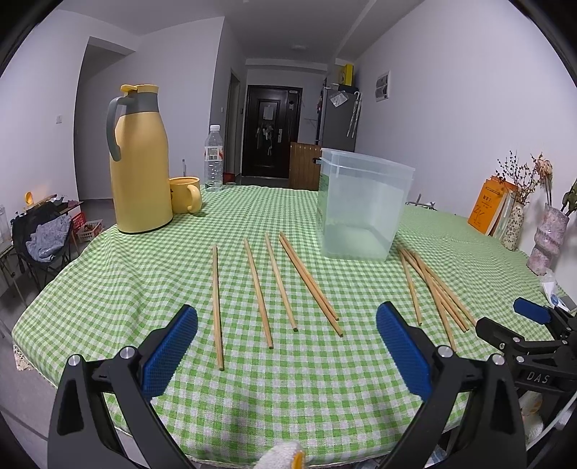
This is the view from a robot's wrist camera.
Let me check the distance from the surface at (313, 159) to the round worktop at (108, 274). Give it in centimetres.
134.3 cm.

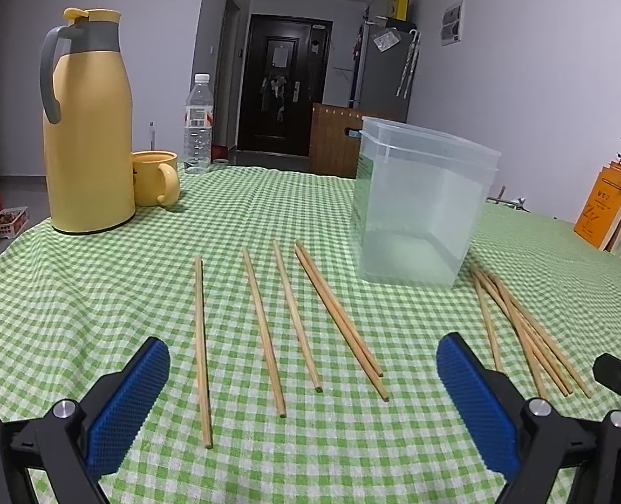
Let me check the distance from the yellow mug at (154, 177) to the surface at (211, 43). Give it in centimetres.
295.7 cm.

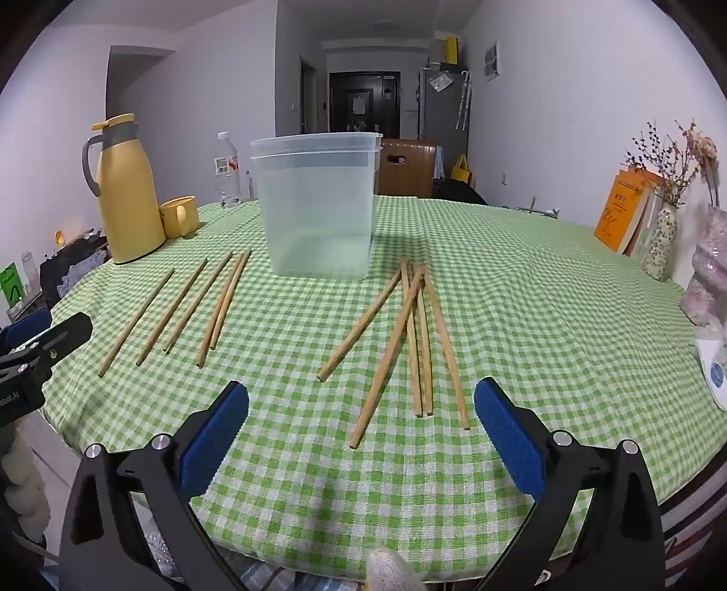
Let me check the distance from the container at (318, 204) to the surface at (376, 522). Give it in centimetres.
29.9 cm.

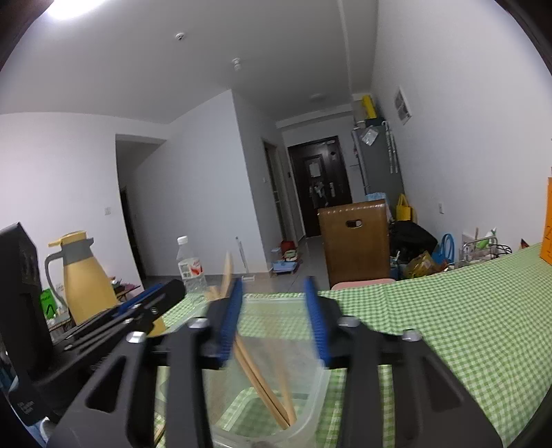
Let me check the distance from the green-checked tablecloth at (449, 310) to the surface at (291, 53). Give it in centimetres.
275.2 cm.

